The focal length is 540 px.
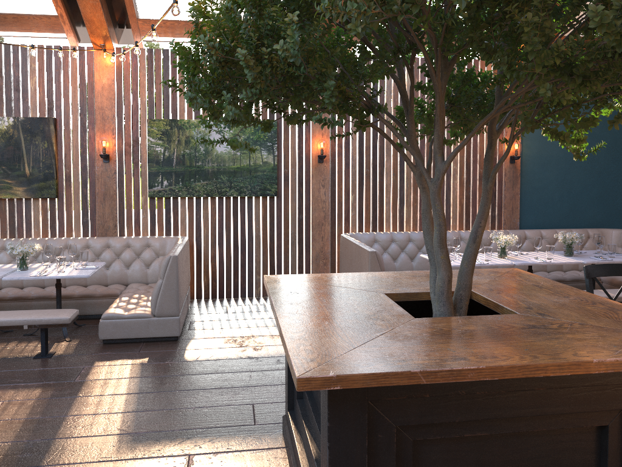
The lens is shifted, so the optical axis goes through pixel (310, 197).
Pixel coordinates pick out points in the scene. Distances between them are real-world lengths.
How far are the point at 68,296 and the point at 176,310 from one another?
1599 mm

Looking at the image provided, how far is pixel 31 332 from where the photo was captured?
5.62m

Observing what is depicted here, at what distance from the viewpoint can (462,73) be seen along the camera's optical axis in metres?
3.67

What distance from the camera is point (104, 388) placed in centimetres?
415

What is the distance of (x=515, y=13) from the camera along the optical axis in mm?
1792

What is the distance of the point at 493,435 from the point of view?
2.15m

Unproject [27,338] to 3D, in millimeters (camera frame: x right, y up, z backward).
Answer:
(-2860, -1420, -5413)

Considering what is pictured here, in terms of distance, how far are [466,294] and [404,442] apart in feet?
3.04

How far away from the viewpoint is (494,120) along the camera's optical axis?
2.81 metres

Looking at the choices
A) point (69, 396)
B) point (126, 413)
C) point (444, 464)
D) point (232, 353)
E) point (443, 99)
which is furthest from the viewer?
point (232, 353)

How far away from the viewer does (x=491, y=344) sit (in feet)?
6.90

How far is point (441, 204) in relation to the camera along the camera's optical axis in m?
2.63

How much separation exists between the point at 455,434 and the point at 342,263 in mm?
4723

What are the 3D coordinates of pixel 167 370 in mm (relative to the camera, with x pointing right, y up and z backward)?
(-1215, -1460, -4545)

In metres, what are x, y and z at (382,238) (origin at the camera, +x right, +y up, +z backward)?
(0.95, -0.54, -7.15)

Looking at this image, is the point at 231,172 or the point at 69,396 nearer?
the point at 69,396

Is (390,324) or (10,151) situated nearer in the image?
(390,324)

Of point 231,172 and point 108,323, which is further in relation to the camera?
point 231,172

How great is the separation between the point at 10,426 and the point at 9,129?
416 centimetres

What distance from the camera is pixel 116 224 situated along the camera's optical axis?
6845mm

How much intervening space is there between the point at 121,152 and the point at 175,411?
3977 mm

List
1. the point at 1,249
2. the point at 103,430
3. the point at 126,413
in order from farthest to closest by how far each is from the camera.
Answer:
1. the point at 1,249
2. the point at 126,413
3. the point at 103,430

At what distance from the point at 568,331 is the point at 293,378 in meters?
1.23
